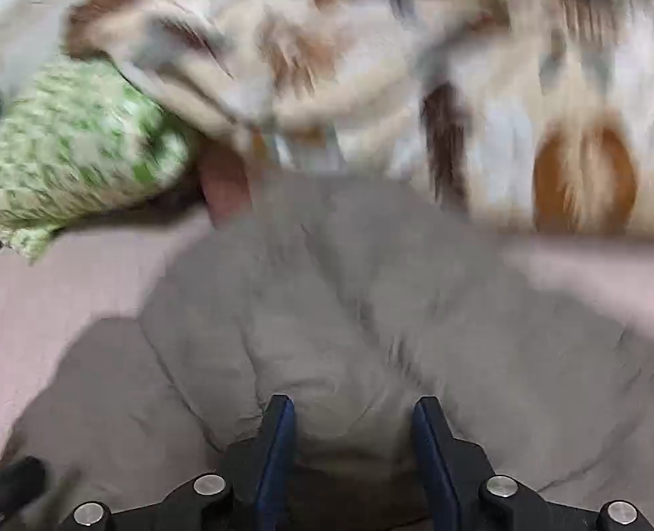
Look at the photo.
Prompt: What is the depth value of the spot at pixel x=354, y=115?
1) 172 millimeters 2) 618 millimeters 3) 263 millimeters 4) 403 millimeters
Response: 4

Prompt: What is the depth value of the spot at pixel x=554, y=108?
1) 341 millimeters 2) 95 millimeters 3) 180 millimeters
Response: 1

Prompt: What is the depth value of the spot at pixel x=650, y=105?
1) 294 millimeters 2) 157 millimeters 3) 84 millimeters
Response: 1

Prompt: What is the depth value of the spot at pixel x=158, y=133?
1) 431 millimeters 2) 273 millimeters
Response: 1

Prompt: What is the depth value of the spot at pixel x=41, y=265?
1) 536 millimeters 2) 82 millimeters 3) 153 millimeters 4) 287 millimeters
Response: 1

